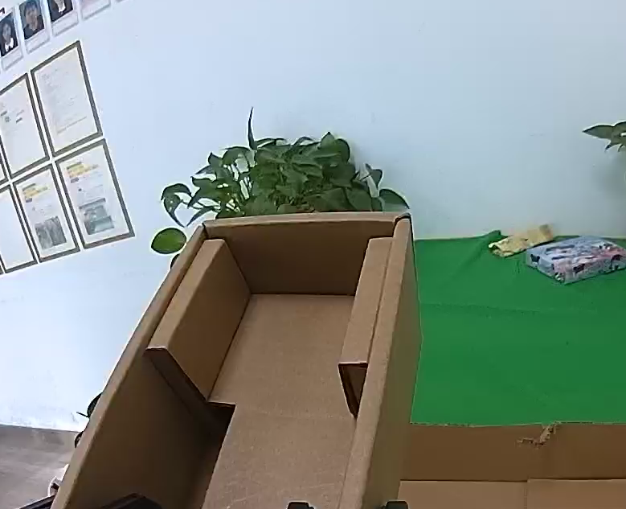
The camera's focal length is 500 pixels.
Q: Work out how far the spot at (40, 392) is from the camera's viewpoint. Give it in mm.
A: 2105 mm
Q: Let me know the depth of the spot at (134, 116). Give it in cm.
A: 137.9 cm
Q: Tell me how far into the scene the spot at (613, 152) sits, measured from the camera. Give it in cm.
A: 100.2 cm
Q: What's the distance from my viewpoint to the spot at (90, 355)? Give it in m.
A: 1.845 m
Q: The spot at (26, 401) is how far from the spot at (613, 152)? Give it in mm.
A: 2668 mm
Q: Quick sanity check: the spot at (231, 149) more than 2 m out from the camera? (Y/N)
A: N
